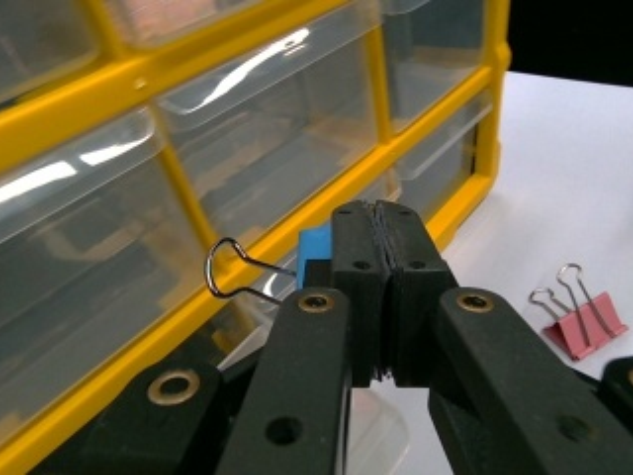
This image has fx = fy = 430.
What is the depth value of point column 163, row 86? Maybe 140 mm.
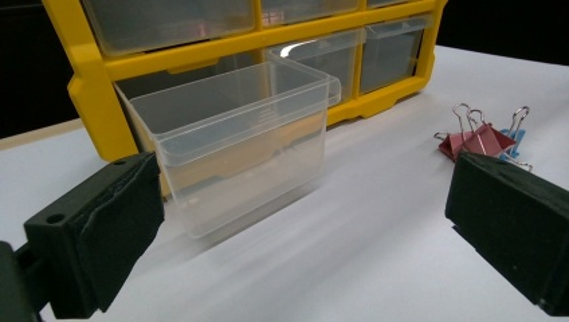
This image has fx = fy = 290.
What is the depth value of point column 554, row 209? Maybe 59 mm.
